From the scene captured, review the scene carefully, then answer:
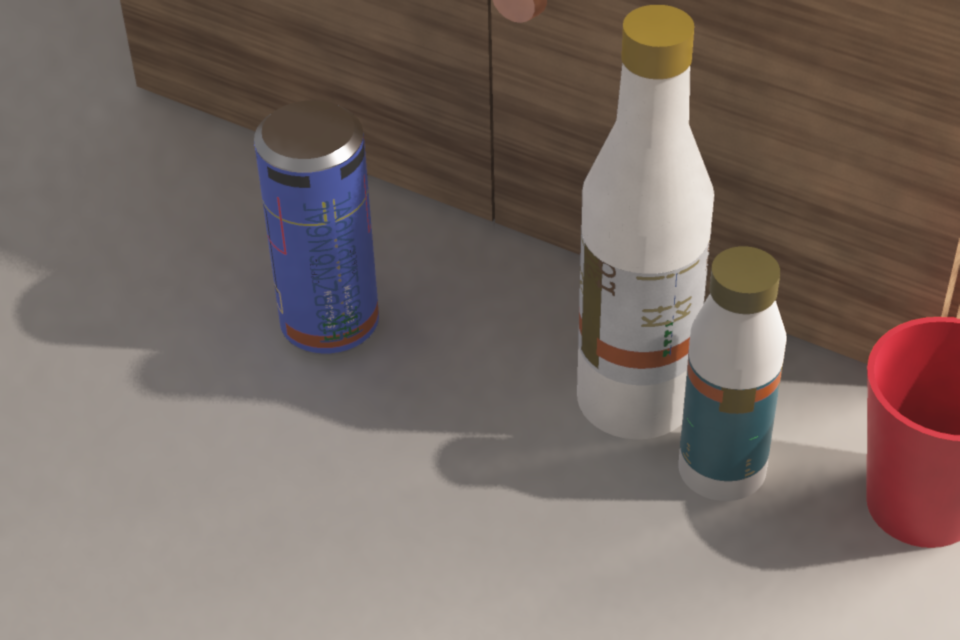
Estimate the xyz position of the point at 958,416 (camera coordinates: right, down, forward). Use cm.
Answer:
(22.9, 4.6, 84.7)

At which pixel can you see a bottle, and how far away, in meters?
(644, 238), 0.794 meters

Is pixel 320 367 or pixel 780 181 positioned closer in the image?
pixel 780 181

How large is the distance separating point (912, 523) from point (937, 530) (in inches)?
0.47

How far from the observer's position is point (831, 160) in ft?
2.775

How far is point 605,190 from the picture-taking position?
2.605 feet

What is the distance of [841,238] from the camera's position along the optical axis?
2.867 feet

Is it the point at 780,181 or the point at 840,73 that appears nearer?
the point at 840,73

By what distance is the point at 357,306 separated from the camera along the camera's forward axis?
3.002 ft

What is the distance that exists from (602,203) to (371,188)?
0.861 feet

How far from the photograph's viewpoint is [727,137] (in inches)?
34.29

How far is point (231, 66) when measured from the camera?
1.037m

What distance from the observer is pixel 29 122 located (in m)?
1.080

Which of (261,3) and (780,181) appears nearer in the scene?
(780,181)

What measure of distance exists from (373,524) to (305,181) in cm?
16.8

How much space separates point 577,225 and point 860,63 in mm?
215

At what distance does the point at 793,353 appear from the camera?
930 millimetres

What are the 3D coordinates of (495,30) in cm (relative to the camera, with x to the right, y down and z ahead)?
(0.8, -14.8, 90.7)
